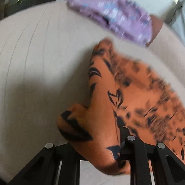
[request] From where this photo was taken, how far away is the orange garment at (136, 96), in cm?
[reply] ~16.8 centimetres
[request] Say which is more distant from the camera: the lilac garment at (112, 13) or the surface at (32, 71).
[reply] the lilac garment at (112, 13)
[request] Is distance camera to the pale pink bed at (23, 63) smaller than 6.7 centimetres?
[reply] no
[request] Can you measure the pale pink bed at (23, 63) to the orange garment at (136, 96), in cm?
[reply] ~21.4 centimetres
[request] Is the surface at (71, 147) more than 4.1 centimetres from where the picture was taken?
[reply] yes
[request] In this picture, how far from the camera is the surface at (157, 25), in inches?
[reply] ~15.8 inches
